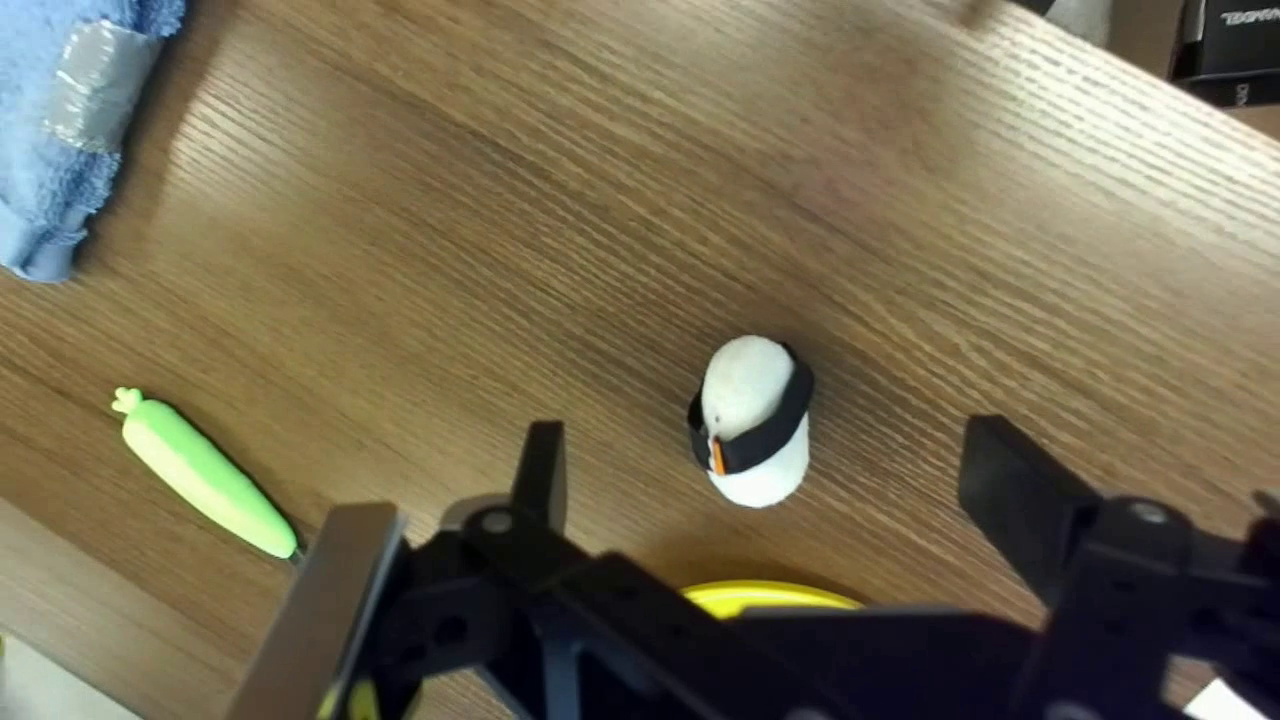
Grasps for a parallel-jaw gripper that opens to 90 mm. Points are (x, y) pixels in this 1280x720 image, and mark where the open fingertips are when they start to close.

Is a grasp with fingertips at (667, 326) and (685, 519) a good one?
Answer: No

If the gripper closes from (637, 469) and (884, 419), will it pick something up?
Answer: Yes

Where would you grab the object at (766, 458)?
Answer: [[658, 408], [841, 424]]

